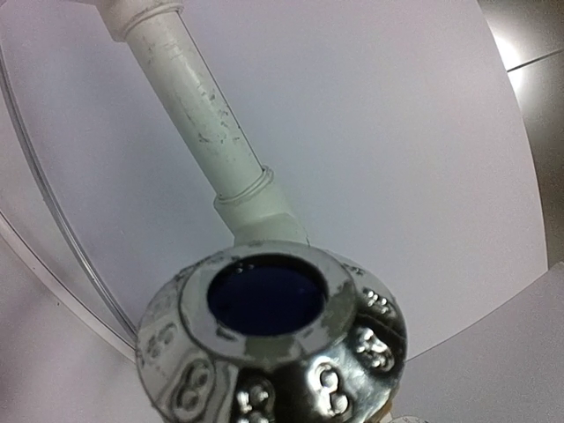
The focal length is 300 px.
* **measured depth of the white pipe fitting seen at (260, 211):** 0.143 metres
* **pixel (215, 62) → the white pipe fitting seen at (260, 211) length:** 0.399 metres
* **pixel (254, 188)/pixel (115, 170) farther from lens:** Pixel (115, 170)
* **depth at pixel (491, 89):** 0.457 metres
